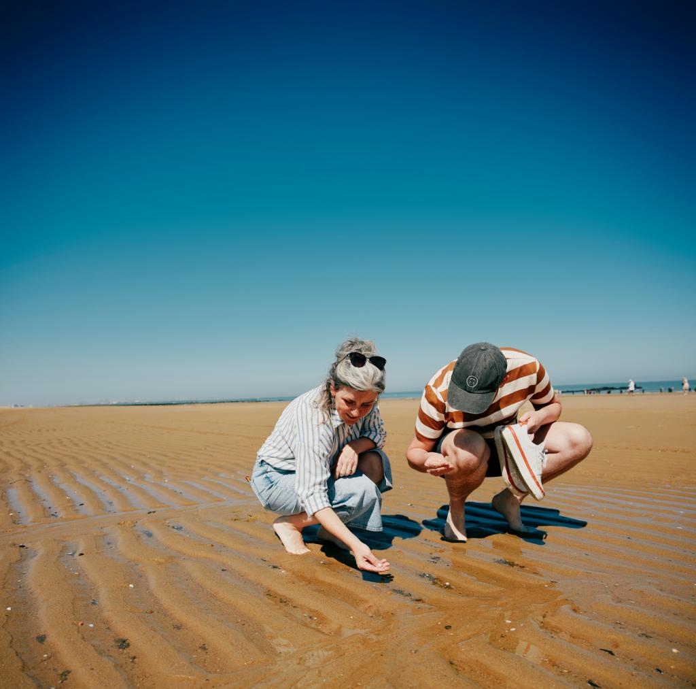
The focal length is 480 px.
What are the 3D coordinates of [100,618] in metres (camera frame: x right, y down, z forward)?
(-1.06, 1.18, 2.07)

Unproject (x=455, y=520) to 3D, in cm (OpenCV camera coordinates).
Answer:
(70, 114, 310)

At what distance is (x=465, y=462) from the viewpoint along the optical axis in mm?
2906

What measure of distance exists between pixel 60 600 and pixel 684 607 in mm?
2808

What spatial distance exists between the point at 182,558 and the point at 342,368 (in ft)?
4.90

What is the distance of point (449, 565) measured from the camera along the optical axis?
265cm

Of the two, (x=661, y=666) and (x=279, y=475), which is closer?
(x=661, y=666)

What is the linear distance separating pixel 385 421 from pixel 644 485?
972 centimetres

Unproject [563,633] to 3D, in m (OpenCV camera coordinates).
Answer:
(0.84, 1.13, 1.88)

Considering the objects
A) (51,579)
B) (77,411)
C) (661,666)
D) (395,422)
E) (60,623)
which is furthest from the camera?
(77,411)

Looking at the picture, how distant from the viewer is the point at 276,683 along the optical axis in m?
1.60

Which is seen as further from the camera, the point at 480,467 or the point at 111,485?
the point at 111,485

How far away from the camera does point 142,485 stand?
5.15 meters

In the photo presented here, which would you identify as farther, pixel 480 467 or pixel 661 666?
pixel 480 467

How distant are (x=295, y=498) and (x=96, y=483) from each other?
11.3 ft

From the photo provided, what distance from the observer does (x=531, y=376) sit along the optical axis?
9.66 ft

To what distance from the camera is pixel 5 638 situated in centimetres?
189

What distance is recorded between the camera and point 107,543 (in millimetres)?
3137

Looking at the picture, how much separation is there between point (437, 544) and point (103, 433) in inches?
427

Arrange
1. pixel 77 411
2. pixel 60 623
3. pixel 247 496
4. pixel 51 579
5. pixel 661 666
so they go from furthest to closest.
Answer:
pixel 77 411, pixel 247 496, pixel 51 579, pixel 60 623, pixel 661 666

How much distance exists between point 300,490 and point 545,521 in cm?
201

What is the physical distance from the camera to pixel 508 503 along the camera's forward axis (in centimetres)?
334

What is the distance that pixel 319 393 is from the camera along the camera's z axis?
2.77 metres
